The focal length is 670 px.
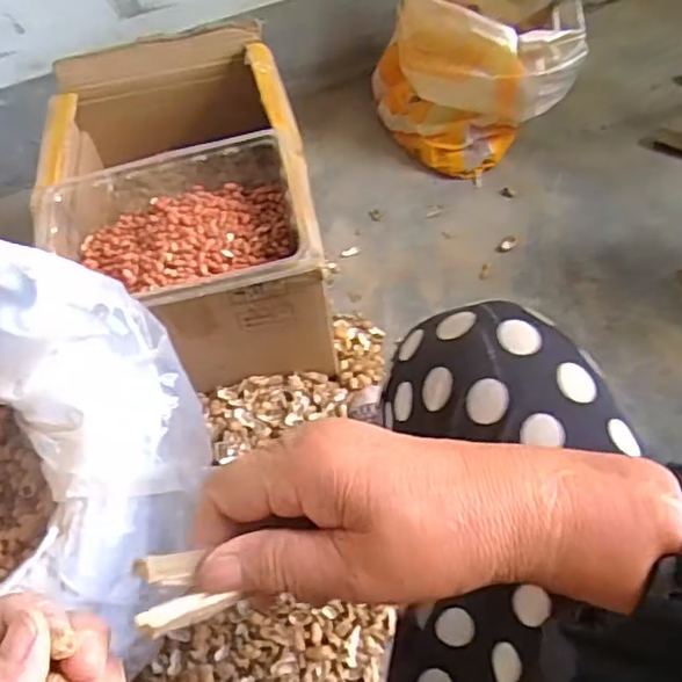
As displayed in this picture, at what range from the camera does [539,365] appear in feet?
1.26

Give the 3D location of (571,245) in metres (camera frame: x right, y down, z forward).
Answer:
(0.380, -0.158, 1.110)

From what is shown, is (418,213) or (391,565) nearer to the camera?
(391,565)

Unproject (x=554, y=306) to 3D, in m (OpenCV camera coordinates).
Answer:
(0.336, -0.054, 1.055)

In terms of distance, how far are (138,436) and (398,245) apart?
2.145 feet

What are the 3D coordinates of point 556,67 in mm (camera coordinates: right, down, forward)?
(365, -464, 1141)

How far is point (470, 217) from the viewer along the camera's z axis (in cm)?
113.8

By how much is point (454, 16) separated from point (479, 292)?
43.4 cm

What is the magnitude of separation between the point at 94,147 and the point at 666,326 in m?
0.91

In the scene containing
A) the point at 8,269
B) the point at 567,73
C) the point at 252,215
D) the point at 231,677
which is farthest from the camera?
the point at 567,73

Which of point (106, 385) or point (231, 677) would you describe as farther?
point (231, 677)

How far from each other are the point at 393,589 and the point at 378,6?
1.34 meters

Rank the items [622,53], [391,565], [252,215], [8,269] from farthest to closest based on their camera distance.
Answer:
[622,53], [252,215], [8,269], [391,565]

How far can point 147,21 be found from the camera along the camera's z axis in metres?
1.12

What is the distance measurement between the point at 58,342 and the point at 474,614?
1.283ft

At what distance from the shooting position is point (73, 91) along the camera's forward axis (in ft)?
3.16

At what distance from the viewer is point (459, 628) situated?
1.234 feet

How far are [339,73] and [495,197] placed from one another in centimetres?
43.8

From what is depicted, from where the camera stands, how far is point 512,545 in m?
0.23

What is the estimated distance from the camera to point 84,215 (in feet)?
3.15

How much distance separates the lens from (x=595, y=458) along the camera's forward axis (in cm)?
25.2

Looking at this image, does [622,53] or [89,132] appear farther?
[622,53]

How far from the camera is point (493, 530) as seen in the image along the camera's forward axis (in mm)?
231
